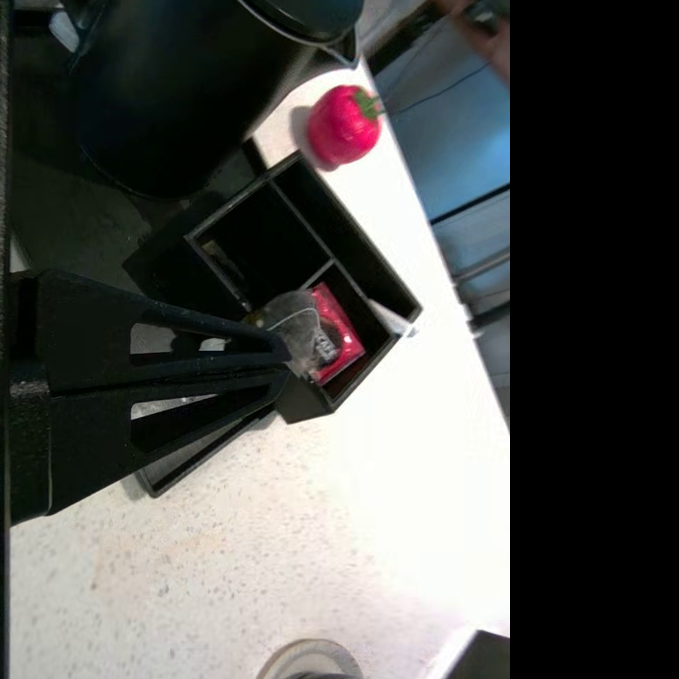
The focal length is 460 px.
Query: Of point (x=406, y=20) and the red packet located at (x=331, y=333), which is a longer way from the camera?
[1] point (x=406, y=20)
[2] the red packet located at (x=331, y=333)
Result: [1] point (x=406, y=20)
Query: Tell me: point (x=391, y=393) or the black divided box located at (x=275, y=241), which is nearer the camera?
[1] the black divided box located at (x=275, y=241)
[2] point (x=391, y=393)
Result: [1] the black divided box located at (x=275, y=241)
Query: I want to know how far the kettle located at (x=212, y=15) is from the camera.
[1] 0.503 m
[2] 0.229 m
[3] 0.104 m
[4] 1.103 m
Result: [2] 0.229 m
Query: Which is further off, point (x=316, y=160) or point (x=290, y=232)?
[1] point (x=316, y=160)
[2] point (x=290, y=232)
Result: [1] point (x=316, y=160)
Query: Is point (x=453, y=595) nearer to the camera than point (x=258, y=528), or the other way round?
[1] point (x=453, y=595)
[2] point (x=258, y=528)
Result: [2] point (x=258, y=528)
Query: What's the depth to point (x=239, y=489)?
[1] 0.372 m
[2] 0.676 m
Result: [1] 0.372 m
